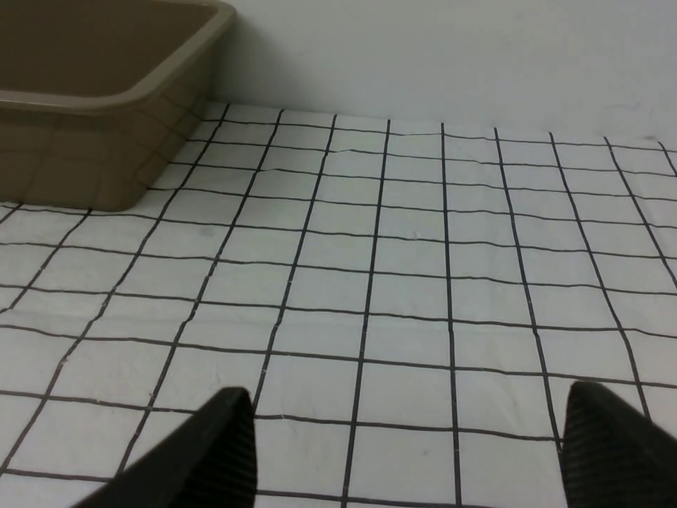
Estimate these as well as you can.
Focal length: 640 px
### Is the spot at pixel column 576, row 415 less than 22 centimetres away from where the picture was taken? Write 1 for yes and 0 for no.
1

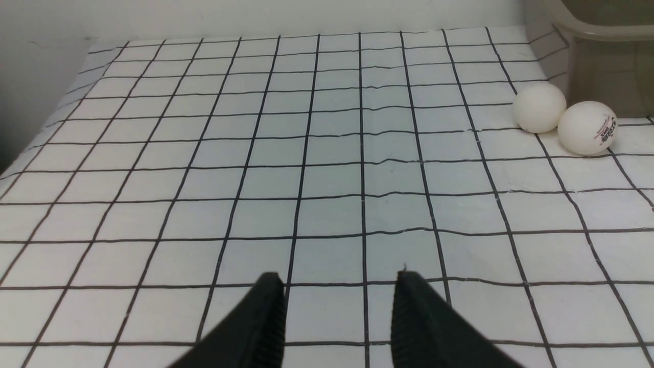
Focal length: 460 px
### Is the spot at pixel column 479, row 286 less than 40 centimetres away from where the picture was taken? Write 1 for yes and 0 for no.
1

